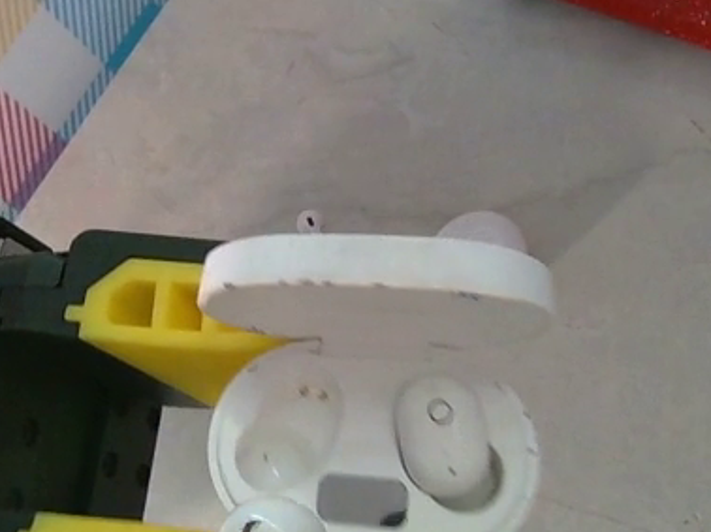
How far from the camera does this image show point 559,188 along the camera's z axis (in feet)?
1.31

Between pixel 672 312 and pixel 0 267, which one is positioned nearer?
pixel 0 267

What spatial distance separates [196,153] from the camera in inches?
22.36

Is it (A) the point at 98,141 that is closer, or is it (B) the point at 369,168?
(B) the point at 369,168

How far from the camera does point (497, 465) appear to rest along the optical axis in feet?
0.42

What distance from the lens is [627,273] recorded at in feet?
1.18

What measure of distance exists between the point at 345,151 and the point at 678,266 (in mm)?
218

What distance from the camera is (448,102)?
46.7 centimetres

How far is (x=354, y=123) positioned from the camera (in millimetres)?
498

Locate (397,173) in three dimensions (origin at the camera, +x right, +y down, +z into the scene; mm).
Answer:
(24, -55, 457)

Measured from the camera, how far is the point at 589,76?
0.42 meters

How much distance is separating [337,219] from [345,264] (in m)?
0.35

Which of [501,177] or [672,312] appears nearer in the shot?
[672,312]

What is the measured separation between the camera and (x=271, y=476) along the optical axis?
0.13 metres

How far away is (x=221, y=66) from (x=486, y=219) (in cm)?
31.8

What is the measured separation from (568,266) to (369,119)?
0.18 metres

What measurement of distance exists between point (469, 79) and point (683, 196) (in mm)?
154

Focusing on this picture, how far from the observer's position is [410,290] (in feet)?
0.36

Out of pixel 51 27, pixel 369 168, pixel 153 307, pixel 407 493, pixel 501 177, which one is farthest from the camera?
pixel 51 27

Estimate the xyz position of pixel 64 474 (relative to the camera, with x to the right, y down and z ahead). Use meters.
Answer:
(-0.070, 0.051, 0.169)

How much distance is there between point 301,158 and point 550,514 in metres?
0.28

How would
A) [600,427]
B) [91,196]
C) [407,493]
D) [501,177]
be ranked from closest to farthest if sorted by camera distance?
1. [407,493]
2. [600,427]
3. [501,177]
4. [91,196]

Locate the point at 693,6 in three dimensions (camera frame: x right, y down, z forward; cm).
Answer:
(15.7, -12.2, 37.5)
